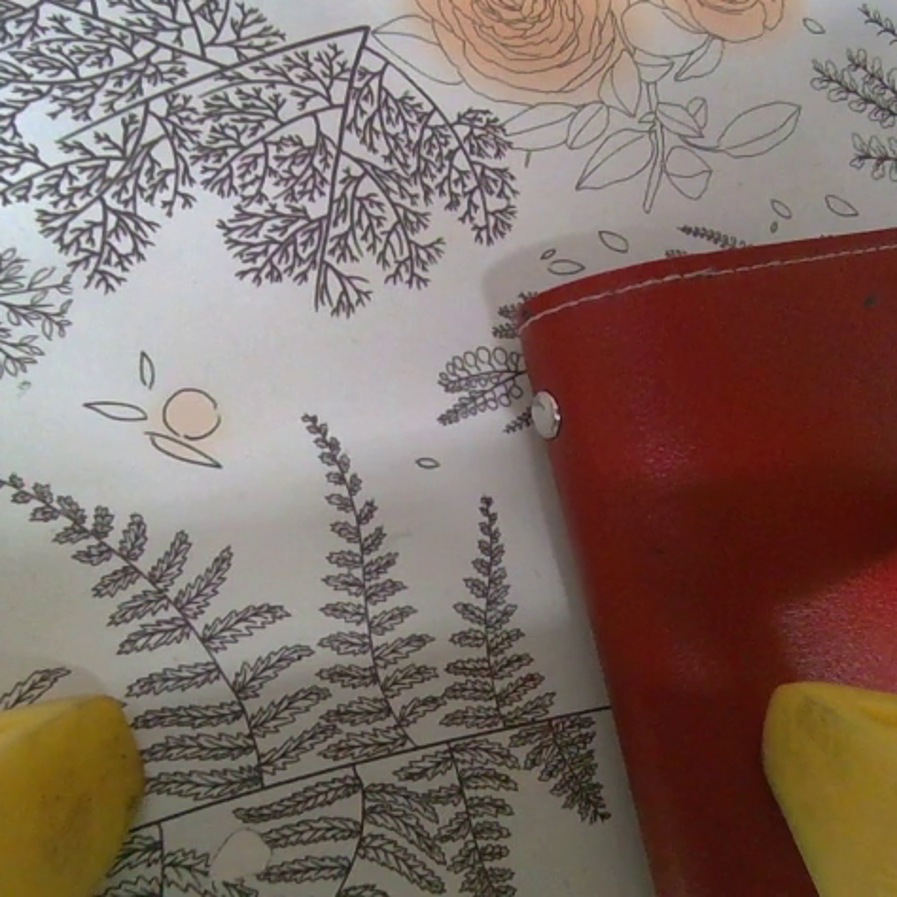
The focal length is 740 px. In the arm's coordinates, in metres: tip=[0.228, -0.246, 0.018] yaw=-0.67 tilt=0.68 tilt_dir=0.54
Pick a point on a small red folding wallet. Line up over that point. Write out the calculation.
Small red folding wallet: at (776, 422)
Where the gripper would land: (446, 700)
Offset right in the image ≈ 0.042 m
Offset up in the image ≈ 0.037 m
Image right, in the arm's axes = (cos(yaw), sin(yaw)) = (cos(-0.67), sin(-0.67)) = (0.784, -0.621)
Image up, in the arm's axes = (-sin(yaw), cos(yaw)) = (0.621, 0.784)
Move = offset right × image right + offset up × image up = 0.042 × (0.784, -0.621) + 0.037 × (0.621, 0.784) = (0.056, 0.003) m
Target = tip + move = (0.228, -0.246) + (0.056, 0.003) = (0.284, -0.243) m
Length of the move = √(0.056² + 0.003²) = 0.056 m
Lined up to begin with (within 0.02 m)? 0.056 ≥ 0.02, so no
